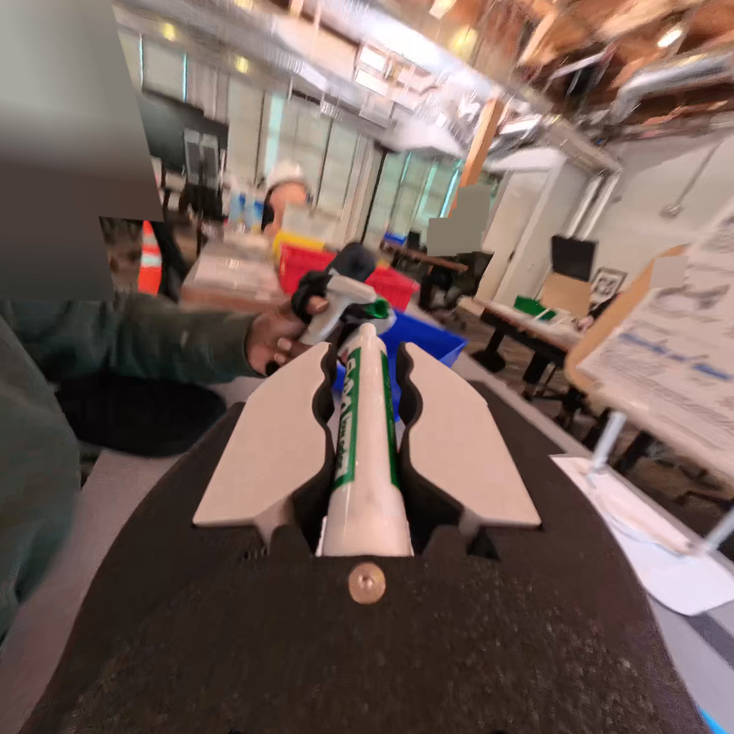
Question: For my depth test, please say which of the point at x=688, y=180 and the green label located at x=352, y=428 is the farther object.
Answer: That would be the point at x=688, y=180.

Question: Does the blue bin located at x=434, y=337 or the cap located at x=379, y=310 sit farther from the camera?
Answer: The blue bin, I'd say.

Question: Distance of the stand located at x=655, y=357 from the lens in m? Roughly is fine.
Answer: That's 0.40 meters.

